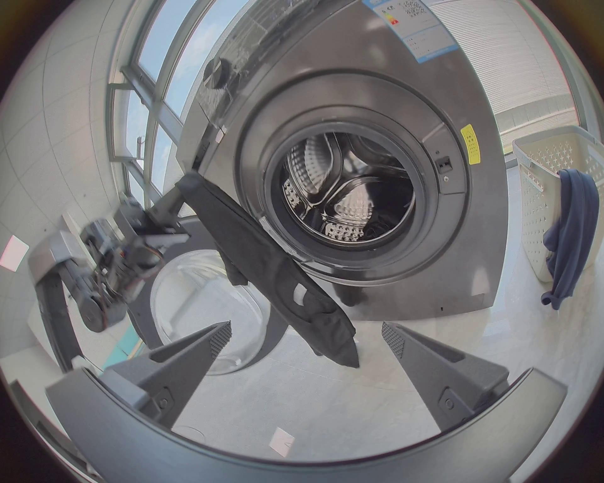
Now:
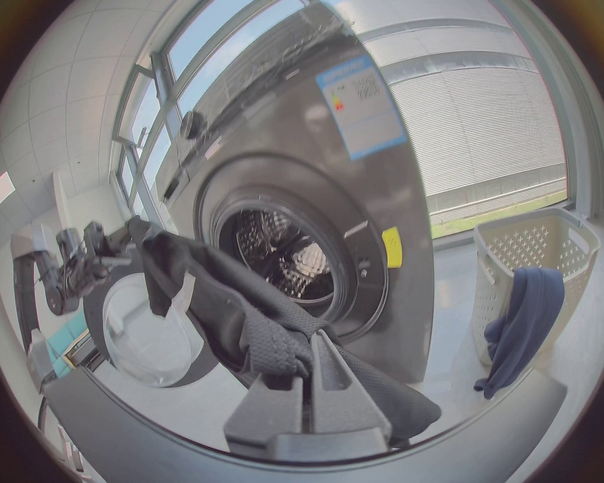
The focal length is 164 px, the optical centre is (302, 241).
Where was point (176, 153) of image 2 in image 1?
[200, 113]
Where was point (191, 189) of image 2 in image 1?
[228, 143]
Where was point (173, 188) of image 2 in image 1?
[202, 156]
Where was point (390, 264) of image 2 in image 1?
[471, 163]
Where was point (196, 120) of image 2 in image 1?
[225, 65]
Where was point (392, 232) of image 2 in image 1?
[468, 130]
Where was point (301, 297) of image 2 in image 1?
[362, 240]
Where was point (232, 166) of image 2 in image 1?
[280, 97]
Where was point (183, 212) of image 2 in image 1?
[220, 176]
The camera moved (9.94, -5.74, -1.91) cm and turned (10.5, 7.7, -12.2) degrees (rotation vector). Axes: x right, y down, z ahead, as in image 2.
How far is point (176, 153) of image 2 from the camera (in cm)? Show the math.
Match in image 1: (200, 113)
Lens distortion: too large to triangulate
Depth by eye: about 27.9 cm
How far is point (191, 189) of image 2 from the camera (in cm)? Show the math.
Match in image 1: (228, 143)
Lens distortion: too large to triangulate
Depth by eye: about 30.9 cm
